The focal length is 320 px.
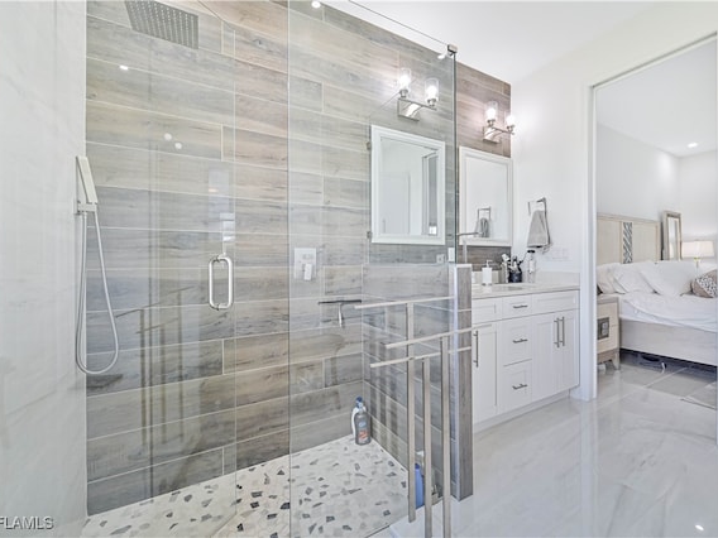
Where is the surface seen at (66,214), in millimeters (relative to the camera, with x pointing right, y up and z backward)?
(-1072, 202, -1224)

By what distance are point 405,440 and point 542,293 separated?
1523 mm

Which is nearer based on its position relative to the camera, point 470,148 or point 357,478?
point 357,478

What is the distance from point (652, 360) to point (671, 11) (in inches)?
119

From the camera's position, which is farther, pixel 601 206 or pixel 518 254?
pixel 601 206

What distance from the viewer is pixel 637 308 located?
3008mm

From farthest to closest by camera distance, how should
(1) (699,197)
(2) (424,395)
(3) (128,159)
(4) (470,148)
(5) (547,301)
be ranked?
(1) (699,197) → (4) (470,148) → (5) (547,301) → (3) (128,159) → (2) (424,395)

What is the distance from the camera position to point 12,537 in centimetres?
88

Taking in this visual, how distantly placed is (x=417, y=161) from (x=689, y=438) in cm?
230

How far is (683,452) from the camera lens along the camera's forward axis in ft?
5.58

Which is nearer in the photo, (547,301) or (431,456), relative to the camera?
(431,456)

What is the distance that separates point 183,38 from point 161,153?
582 mm

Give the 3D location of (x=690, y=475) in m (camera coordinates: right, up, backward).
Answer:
(1.64, -1.02, -1.52)

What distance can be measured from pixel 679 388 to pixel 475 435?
6.40ft

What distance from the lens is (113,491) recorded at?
1.40m

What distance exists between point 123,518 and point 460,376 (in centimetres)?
154

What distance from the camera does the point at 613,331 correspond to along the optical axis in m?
2.97

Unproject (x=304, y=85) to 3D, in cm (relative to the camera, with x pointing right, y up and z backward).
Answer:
(-24, 81, -143)

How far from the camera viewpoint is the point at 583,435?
1917 millimetres

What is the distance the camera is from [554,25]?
2246 millimetres

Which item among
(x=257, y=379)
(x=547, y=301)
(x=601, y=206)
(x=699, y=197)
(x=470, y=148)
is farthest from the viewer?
(x=699, y=197)

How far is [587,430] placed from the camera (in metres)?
1.97

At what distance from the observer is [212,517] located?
4.52 feet
